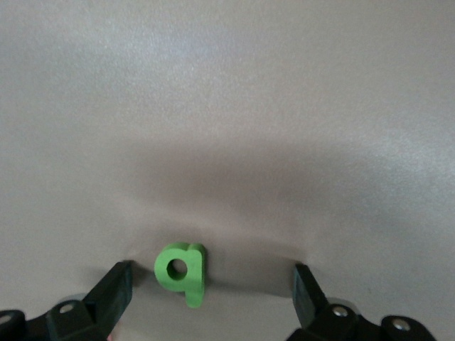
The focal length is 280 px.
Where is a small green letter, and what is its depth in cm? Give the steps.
Location: (190, 282)
Endpoints: (155, 274), (204, 275)
Apparent size = sqrt((204 - 155)^2 + (275 - 274)^2) = 49 px
Physical size: about 2.5 cm
Distance from the camera = focal length * physical size / apparent size = 280 * 2.5 / 49 = 14.3 cm
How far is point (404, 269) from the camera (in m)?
0.142
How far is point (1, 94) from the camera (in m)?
0.132
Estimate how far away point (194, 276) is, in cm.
13.8
